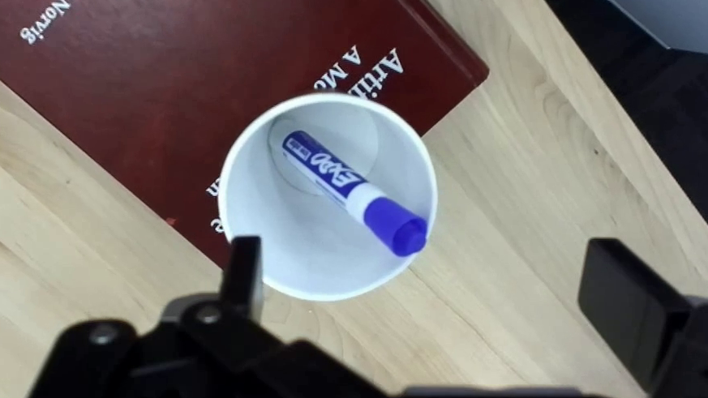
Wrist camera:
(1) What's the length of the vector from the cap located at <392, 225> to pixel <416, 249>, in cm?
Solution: 1.3 centimeters
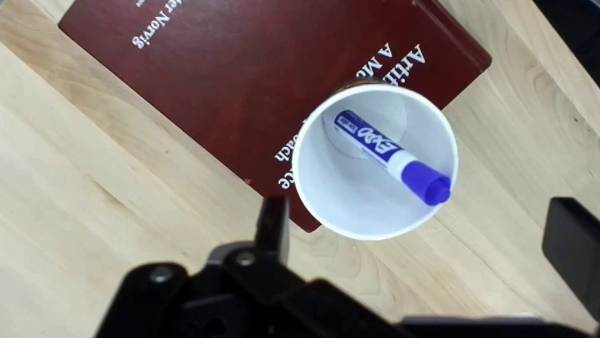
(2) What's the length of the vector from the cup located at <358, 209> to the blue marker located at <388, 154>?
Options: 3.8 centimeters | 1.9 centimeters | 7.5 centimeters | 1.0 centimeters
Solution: 3.8 centimeters
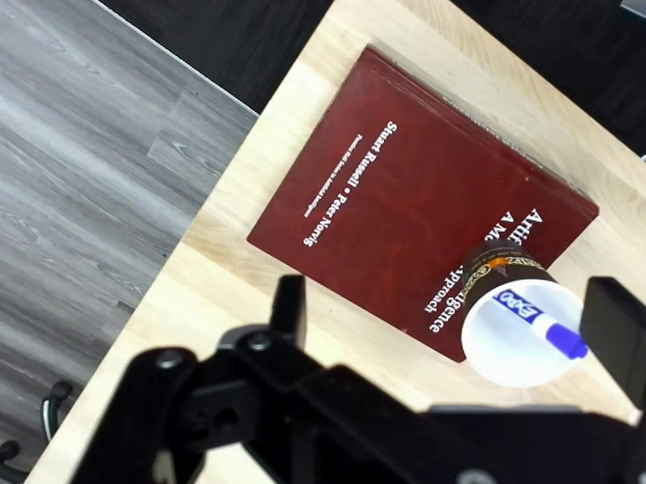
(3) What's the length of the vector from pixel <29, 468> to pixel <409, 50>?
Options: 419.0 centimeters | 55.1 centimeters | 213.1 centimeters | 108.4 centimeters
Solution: 213.1 centimeters
